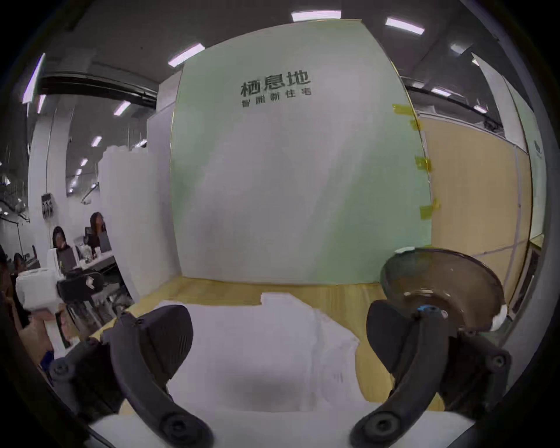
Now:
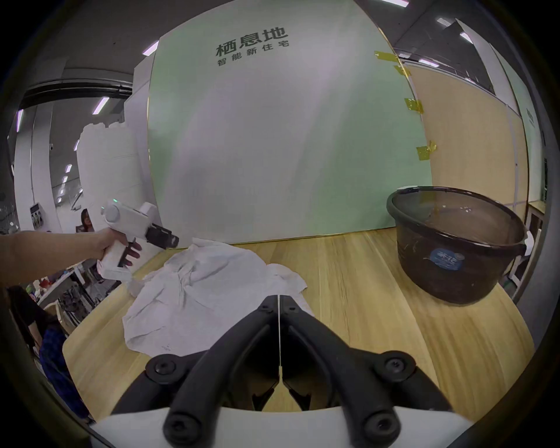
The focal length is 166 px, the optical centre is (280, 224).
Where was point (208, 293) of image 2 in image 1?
[223, 329]
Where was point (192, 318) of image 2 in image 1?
[209, 350]
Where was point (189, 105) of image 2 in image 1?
[211, 144]
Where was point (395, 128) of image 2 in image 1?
[403, 188]
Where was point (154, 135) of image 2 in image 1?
[176, 167]
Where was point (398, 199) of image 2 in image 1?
[393, 264]
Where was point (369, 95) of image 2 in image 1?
[382, 155]
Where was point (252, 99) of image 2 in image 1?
[273, 151]
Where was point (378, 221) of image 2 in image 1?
[377, 274]
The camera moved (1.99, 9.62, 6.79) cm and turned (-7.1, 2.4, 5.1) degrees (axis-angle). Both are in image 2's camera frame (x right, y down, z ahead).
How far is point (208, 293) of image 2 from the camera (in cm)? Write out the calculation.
Same point in image 1: (223, 329)
Lens distortion: too large to triangulate
Depth by eye ≈ 35.9 cm
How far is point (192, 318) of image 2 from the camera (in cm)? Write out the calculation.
Same point in image 1: (209, 350)
Lens distortion: too large to triangulate
Depth by eye ≈ 28.6 cm
